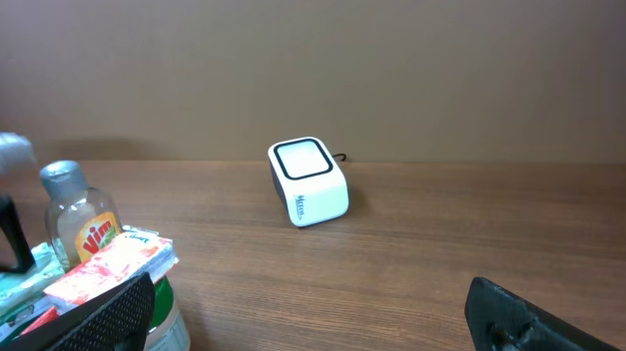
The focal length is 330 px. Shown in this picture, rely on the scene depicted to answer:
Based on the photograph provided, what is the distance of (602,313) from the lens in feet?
0.952

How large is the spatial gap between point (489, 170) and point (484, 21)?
23.9 centimetres

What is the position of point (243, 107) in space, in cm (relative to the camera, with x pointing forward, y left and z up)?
(63.8, 13.8, 13.5)

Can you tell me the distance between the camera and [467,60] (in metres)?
0.512

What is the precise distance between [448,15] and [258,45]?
317 millimetres

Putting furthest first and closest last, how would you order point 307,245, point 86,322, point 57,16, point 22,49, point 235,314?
point 22,49, point 57,16, point 307,245, point 235,314, point 86,322

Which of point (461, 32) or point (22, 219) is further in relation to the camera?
point (22, 219)

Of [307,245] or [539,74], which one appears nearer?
[307,245]

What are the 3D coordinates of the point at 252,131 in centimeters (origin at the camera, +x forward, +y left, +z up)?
(66.0, 12.5, 9.1)

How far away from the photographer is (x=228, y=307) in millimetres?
334

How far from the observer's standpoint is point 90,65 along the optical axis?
672 millimetres

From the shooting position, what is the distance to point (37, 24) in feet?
2.145

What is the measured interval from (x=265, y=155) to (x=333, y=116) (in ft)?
0.564

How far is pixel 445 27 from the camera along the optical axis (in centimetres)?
49.7

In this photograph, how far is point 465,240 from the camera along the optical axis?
396mm

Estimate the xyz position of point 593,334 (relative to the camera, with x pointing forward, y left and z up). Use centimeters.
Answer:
(27.4, -23.6, -13.4)

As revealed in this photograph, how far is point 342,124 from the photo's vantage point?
61.0 centimetres

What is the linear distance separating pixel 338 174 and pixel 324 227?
7.8 cm

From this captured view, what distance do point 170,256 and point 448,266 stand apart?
287mm

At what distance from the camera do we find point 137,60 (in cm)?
64.2

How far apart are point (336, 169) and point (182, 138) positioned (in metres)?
0.409

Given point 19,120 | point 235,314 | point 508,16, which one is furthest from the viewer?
point 19,120

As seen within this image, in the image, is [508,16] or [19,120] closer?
[508,16]
